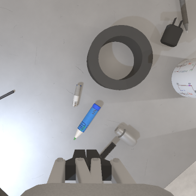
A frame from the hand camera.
Measured from the camera, the battery at pixel (76, 95) is 14.6 inches away.
Measured point to point, the marker at pixel (87, 119) and the battery at pixel (76, 95) are 2.1 inches apart.
The depth of the charger at pixel (172, 34) is 14.7 inches.
distance from the charger at pixel (172, 34) to the spot at pixel (155, 52) is roughly 1.6 inches
Along the camera's viewing axis, the marker at pixel (87, 119) is 14.6 inches out.
